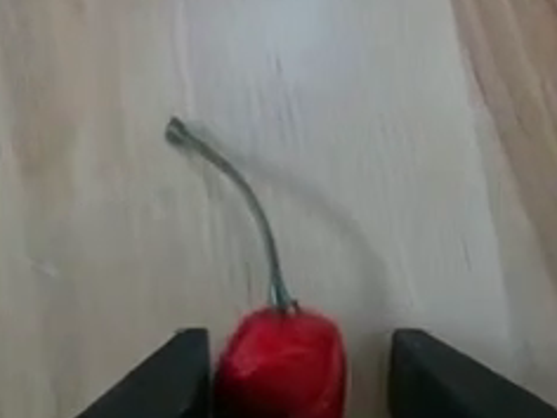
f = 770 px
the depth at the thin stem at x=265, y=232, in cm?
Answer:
about 11.5 centimetres
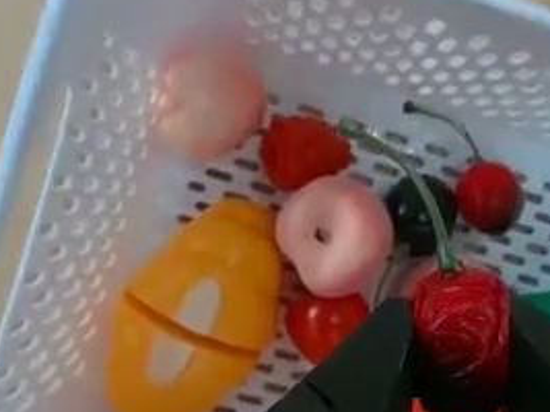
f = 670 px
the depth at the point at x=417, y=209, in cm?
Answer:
about 19.7 centimetres
